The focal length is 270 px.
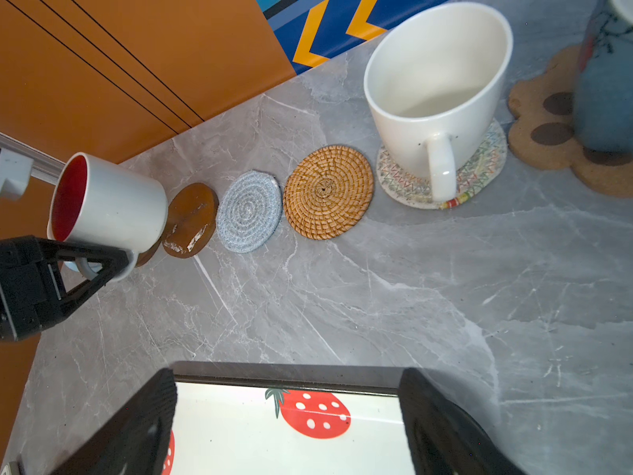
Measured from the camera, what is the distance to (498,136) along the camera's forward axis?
0.797 ft

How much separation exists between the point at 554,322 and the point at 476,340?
48 mm

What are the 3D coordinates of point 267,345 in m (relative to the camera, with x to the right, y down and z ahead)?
(-0.053, 0.106, 0.280)

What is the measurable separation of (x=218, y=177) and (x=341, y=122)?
19.7 centimetres

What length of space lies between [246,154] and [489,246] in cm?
31.0

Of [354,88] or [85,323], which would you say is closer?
[354,88]

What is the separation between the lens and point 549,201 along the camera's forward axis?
0.222 meters

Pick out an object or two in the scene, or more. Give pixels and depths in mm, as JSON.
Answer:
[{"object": "tray", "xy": [241, 445], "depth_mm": 258}]

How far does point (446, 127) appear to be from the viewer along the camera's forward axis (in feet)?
0.544

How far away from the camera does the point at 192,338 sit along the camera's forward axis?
324 mm

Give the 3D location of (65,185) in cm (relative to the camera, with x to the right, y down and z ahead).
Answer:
(-27.1, -5.3, 26.0)

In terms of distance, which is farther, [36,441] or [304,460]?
[36,441]

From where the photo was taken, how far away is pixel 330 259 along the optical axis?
0.280 meters

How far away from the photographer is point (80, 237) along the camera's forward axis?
0.761 feet

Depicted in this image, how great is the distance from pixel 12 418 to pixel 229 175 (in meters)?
0.577

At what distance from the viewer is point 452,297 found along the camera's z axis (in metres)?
0.228

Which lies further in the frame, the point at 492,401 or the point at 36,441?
the point at 36,441

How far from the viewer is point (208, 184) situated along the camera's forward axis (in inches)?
15.65
